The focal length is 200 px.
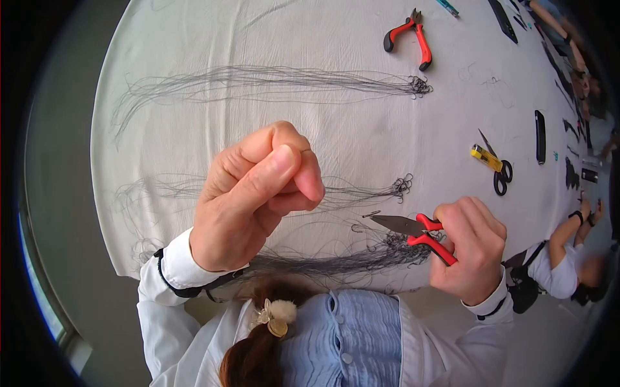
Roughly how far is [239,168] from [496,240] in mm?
184

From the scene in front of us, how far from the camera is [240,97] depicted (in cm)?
19.5

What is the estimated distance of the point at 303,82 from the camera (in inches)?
7.83

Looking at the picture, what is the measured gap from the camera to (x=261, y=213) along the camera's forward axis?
0.131m

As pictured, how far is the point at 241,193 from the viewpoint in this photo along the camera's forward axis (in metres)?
0.089

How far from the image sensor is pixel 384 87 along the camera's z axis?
0.207m

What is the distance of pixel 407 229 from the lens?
138 mm

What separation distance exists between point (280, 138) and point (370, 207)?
172 mm

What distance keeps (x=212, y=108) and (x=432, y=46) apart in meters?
0.315

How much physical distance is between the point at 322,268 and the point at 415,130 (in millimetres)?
218

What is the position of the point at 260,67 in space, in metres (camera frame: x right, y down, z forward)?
(-0.073, -0.149, 0.188)

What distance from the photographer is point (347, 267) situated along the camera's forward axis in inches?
10.02

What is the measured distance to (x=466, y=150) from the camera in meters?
0.240

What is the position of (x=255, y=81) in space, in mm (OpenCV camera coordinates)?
(-78, -132, 192)

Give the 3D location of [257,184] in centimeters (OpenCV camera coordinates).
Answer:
(-3.0, -0.5, 8.7)

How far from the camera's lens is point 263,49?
0.183 m

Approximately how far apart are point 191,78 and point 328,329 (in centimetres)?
33.3

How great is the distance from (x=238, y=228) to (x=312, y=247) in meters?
0.160
